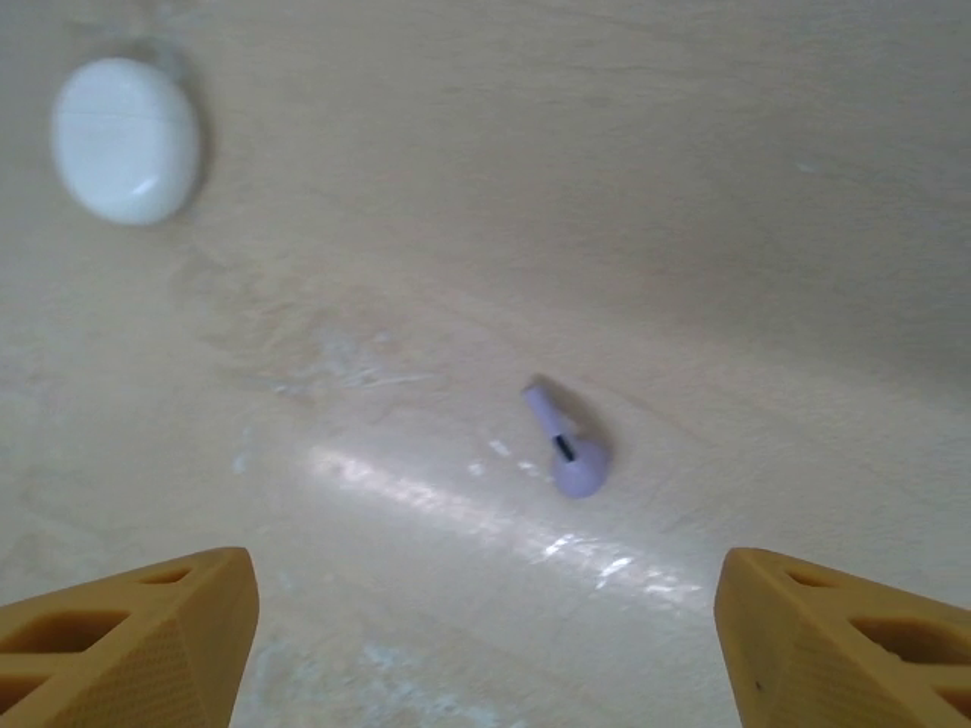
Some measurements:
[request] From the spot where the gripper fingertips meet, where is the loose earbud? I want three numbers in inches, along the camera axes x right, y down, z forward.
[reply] (0.9, -0.4, 2.4)
